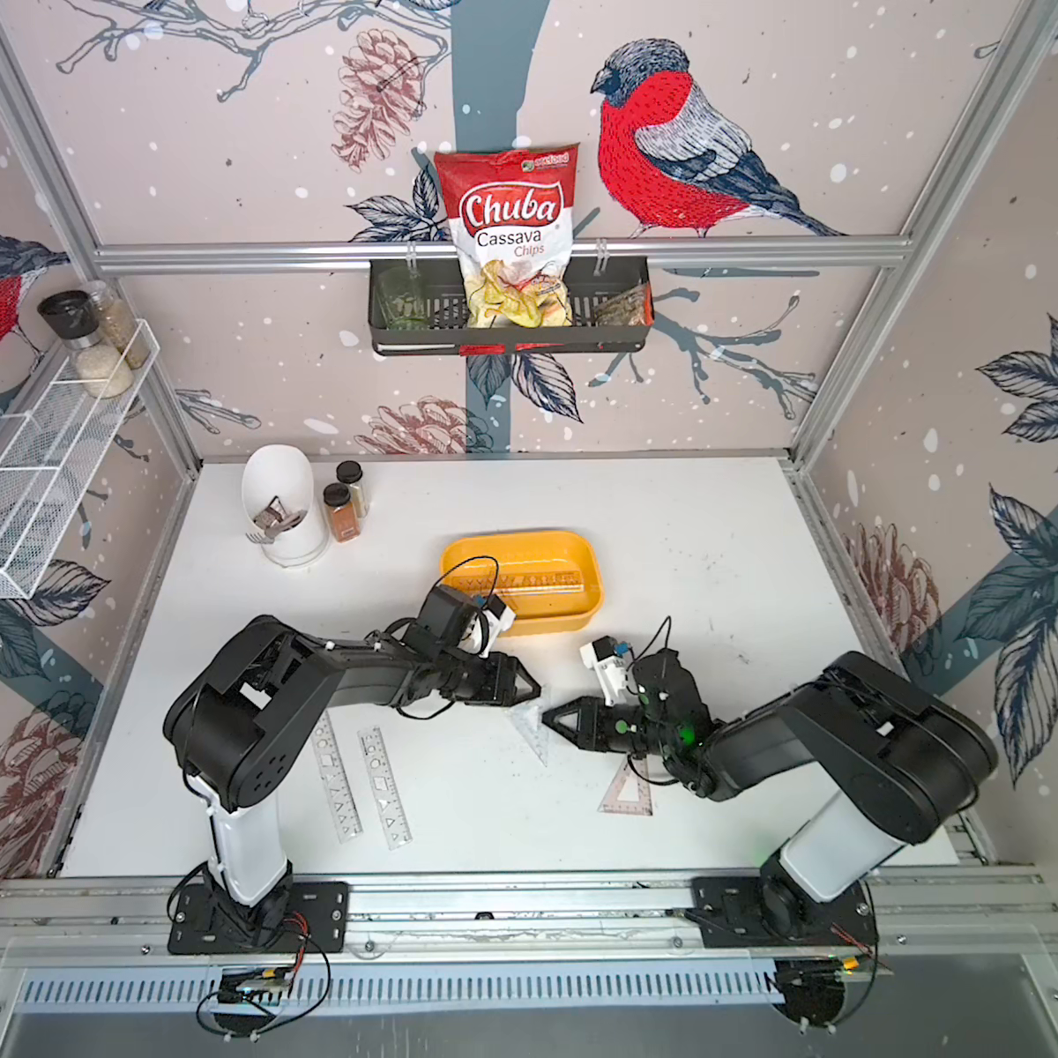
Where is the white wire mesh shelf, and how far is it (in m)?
(48, 451), 0.807 m
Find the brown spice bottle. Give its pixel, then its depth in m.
(345, 515), 1.058 m
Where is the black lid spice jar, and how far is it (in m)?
(72, 314), 0.786 m
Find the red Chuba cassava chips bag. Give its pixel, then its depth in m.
(510, 211), 0.817 m
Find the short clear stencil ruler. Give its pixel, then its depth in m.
(389, 801), 0.837 m
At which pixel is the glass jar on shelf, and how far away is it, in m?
(117, 321), 0.863 m
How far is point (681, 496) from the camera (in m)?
1.18
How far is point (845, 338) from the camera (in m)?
1.08
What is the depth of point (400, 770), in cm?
86.2
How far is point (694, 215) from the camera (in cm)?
94.3
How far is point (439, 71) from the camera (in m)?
0.80
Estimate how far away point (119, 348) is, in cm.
86.5
